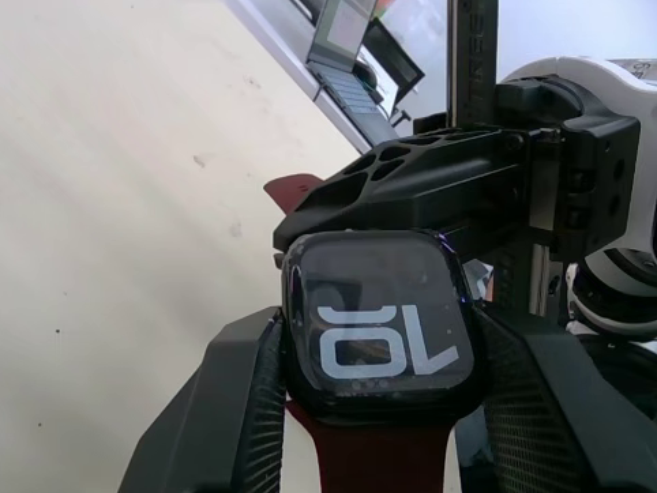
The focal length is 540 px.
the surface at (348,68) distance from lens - 120 centimetres
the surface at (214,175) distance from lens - 33 centimetres
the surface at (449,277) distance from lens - 10 centimetres
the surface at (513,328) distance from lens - 8 centimetres
